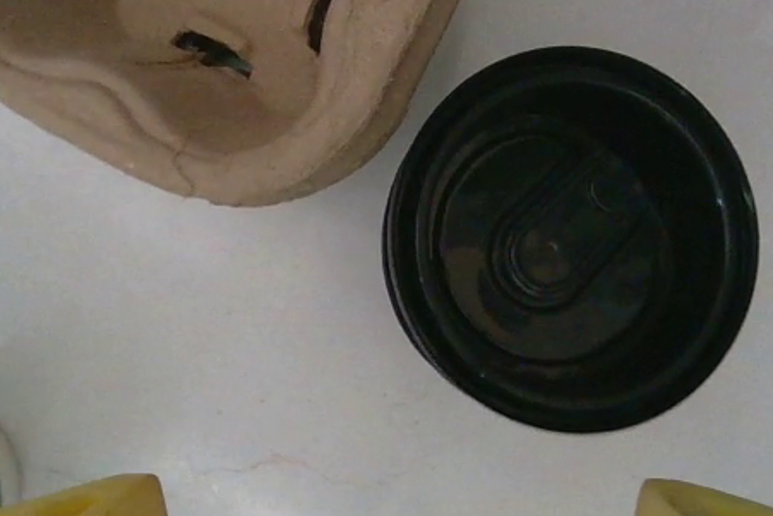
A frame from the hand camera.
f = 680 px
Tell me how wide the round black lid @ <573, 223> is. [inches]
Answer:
3.5 inches wide.
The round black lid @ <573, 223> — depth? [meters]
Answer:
That's 0.171 meters.
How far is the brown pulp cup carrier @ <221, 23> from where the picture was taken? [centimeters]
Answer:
16.9 centimeters.
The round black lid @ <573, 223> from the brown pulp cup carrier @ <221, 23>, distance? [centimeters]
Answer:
Around 10.2 centimeters, point to point.
